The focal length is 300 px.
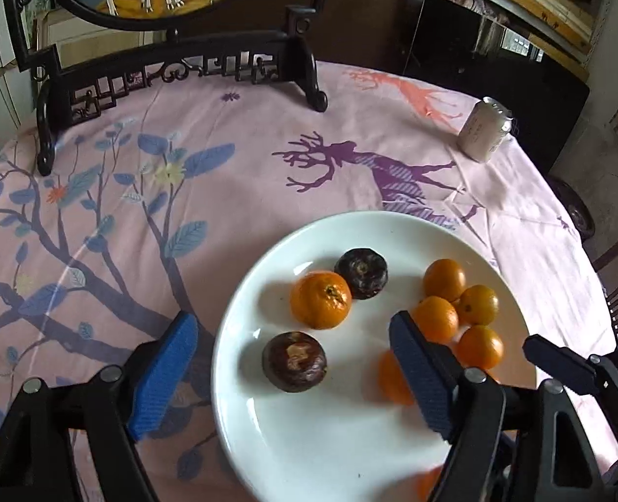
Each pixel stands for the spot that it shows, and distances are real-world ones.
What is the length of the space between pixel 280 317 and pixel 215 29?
1.04 metres

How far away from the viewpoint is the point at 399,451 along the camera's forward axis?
16.9cm

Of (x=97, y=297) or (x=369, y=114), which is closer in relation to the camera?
(x=97, y=297)

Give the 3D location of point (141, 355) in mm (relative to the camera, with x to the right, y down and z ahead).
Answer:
(-53, 35, 81)

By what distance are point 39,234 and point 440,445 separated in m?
0.40

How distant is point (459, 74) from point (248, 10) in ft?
6.68

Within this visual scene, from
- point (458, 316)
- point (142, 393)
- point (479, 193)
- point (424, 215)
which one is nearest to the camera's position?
point (142, 393)

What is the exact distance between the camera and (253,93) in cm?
37.8

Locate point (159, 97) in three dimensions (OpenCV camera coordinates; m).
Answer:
(-0.206, -0.211, 0.339)

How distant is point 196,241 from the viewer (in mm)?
235

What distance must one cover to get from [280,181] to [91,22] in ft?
0.95

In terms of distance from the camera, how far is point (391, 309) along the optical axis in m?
0.23

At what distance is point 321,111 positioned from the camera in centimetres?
38.0

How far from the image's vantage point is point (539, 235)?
12.74 inches

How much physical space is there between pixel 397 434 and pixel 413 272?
0.440 feet

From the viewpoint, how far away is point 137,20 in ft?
0.73

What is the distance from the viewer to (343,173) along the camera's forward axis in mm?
308

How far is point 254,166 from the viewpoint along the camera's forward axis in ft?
0.95

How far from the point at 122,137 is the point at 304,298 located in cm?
28.6

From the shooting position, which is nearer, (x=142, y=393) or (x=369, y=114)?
(x=142, y=393)

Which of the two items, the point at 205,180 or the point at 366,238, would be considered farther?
the point at 205,180

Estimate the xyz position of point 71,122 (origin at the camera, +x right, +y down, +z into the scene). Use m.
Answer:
(-0.312, -0.167, 0.277)

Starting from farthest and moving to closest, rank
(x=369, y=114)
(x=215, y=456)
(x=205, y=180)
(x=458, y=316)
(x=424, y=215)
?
(x=369, y=114)
(x=424, y=215)
(x=205, y=180)
(x=458, y=316)
(x=215, y=456)
